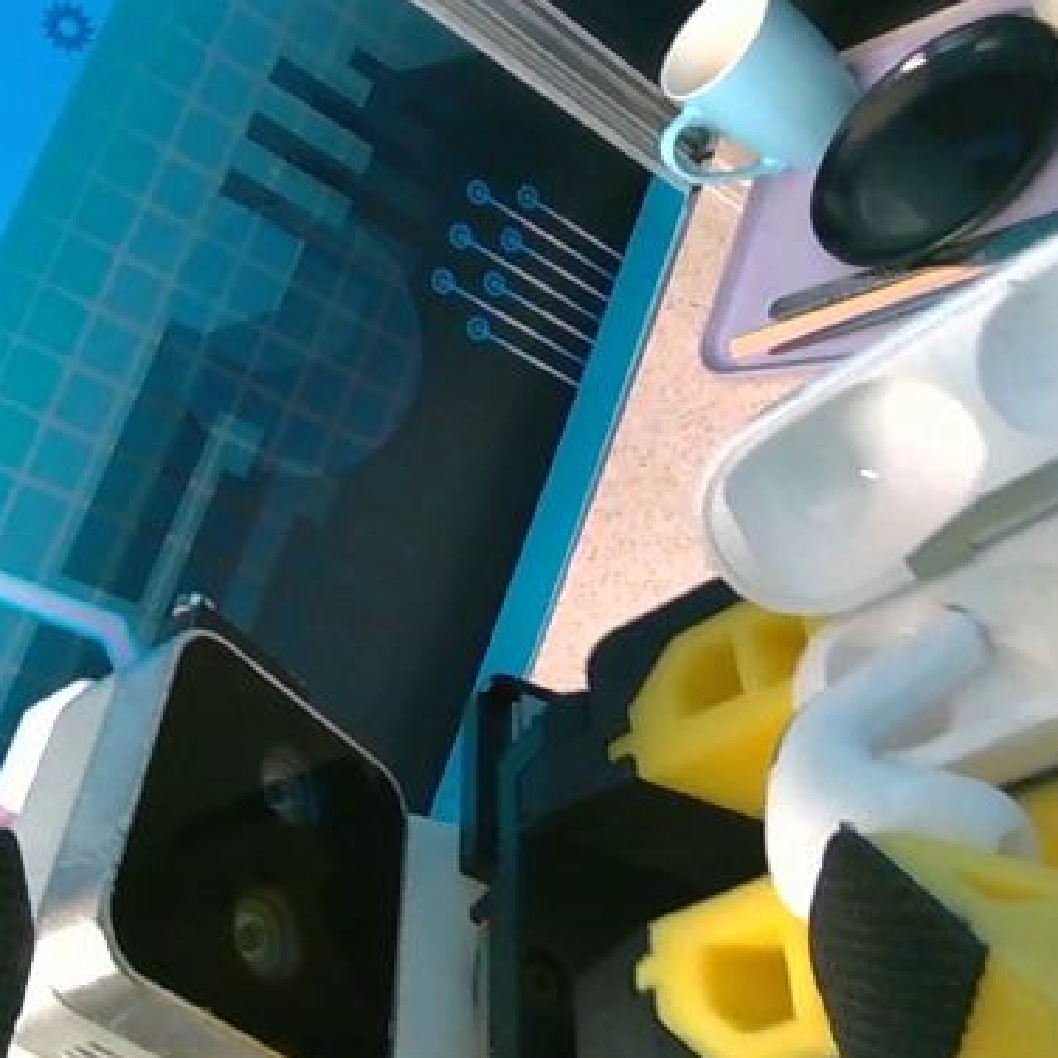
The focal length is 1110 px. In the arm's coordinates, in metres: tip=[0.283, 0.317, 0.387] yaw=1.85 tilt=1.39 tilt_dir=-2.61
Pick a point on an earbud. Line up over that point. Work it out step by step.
Earbud: pixel (873, 744)
Where the gripper would land: (727, 987)
Error right in the picture: about 0.025 m
Error up in the picture: about 0.014 m
Picture right, in the arm's axes = (cos(yaw), sin(yaw)) = (cos(1.85), sin(1.85)) = (-0.276, 0.961)
Picture up, in the arm's axes = (-sin(yaw), cos(yaw)) = (-0.961, -0.276)
Move = error right * picture right + error up * picture up = 0.025 * (-0.276, 0.961) + 0.014 * (-0.961, -0.276) = (-0.020, 0.020) m
New position = tip + move = (0.283, 0.317) + (-0.020, 0.020) = (0.263, 0.337) m
Length of the move = sqrt((-0.020)^2 + 0.020^2) = 0.028 m
Lined up already (within 0.02 m)? 0.028 >= 0.02, so no
